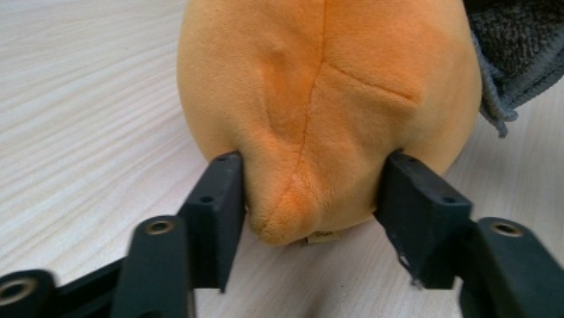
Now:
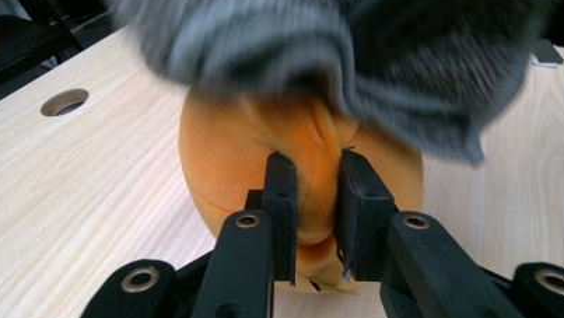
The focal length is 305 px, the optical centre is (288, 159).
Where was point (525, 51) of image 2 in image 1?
moved
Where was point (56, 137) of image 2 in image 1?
[55, 9]
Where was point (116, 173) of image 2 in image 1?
[109, 57]
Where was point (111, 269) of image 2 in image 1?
[65, 141]
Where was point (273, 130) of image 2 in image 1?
moved
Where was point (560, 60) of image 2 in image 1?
out of view
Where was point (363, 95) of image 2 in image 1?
moved
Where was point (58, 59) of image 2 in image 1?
out of view
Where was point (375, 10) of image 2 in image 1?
moved
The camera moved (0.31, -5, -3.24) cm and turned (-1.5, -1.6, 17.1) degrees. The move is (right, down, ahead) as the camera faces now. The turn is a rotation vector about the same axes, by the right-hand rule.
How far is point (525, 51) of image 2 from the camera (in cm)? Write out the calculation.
In image 1: it moved, so can't triangulate
Depth ≈ 8.7 cm
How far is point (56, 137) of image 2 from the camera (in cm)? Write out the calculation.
In image 1: (55, 9)
Lens distortion: small
Corrected for the turn = (55, 9) rotated by (1.5, 1.6, -17.1) degrees = (32, 76)
Shift in y = 76 − 137 = -61 px
Pixels from centre = 76 − 159 = -83 px
Depth = (focal length × move down − pixels from centre × move ahead) / shift = (305 × (-5) − (-83) × (-3.24)) / (-61) = (-1525 − 268.92) / (-61) = -1793.92 / (-61) = 29.4 cm
